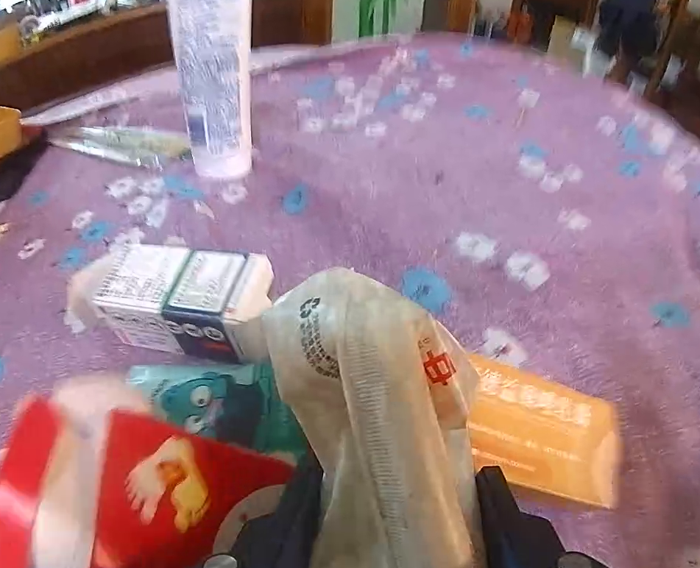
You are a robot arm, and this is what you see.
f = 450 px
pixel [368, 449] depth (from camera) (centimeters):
8.6
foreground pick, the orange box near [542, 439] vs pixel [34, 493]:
pixel [34, 493]
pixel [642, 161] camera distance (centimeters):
34.6
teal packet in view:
Yes
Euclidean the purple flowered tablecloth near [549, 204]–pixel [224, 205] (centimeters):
21.5
